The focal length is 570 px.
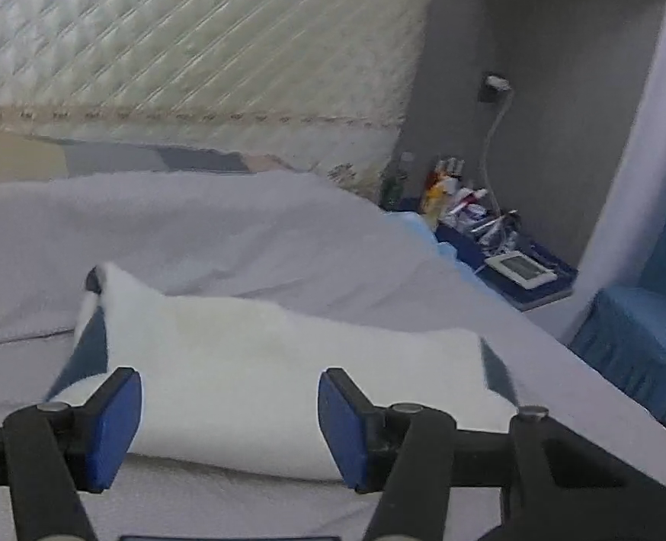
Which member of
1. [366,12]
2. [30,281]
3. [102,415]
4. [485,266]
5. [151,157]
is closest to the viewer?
[102,415]

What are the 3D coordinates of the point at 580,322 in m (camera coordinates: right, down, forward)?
(0.850, 0.180, 1.810)

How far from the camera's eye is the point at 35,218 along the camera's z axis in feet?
2.189

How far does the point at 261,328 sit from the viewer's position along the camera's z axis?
25.80 inches

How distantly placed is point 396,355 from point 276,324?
0.156 m

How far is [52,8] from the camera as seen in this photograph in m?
0.809

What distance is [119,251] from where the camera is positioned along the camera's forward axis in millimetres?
734

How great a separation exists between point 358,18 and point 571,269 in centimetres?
92.1

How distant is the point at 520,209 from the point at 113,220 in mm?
1255

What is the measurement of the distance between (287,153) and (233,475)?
0.847 m

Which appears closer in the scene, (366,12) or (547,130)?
(366,12)

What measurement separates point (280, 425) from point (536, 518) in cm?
50.4

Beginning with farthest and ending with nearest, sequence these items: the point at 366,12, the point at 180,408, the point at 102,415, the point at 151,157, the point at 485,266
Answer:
the point at 485,266
the point at 366,12
the point at 151,157
the point at 180,408
the point at 102,415

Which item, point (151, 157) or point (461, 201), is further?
point (461, 201)

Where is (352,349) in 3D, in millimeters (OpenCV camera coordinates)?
(25, 95, 686)

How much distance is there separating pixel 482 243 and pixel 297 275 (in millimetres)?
811

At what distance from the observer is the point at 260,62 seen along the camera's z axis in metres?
1.107

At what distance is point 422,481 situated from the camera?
0.081 metres

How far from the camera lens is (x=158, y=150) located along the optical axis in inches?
40.05

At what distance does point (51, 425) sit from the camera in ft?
0.295

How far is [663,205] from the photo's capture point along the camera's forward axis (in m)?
1.841

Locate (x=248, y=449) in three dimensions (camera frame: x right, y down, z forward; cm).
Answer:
(-7.8, 17.5, 53.3)

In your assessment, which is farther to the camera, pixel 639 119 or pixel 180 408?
pixel 639 119
